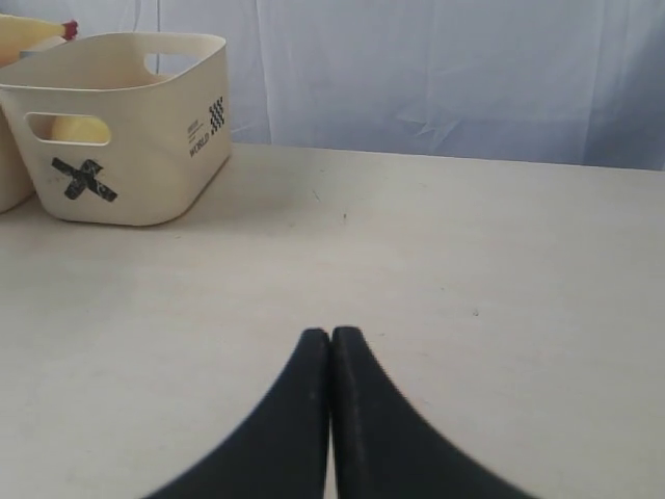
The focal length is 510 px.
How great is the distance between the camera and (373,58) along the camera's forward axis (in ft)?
2.401

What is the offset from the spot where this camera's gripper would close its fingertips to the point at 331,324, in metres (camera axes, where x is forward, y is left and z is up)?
(0.271, 0.001, -0.041)

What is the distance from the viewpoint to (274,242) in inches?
19.20

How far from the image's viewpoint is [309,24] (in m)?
0.729

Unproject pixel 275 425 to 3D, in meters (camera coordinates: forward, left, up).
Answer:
(0.077, 0.008, -0.030)

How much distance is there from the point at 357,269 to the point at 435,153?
1.261 feet

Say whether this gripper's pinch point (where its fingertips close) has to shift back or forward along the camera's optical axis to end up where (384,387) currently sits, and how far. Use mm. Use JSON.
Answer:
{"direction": "back", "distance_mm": 32}

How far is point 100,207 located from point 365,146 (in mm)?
424

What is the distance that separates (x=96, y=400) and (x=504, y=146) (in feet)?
2.025

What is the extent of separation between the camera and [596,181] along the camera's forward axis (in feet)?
1.954

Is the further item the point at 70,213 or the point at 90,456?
the point at 70,213

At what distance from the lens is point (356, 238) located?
19.43 inches

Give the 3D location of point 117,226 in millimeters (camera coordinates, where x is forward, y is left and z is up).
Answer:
(514, 213, 1)

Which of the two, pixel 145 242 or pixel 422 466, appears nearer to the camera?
pixel 422 466

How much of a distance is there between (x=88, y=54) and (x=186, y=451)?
0.500 m

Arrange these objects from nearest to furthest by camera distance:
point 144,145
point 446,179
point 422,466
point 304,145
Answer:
1. point 422,466
2. point 144,145
3. point 446,179
4. point 304,145

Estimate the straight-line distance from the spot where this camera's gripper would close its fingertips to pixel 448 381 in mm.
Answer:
248

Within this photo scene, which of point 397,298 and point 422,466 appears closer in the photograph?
point 422,466

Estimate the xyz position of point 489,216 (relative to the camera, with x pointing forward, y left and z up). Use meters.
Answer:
(0.529, -0.164, 0.011)

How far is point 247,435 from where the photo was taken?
2.93 inches

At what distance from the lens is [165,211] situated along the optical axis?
0.509 metres

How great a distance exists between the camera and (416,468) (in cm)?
6.4

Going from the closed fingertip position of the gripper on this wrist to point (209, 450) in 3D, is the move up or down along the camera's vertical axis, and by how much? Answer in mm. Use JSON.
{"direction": "down", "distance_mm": 97}

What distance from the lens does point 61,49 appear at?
0.571 metres

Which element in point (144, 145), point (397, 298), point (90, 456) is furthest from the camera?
point (144, 145)

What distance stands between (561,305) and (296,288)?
0.700 ft

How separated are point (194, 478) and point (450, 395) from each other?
0.299 meters
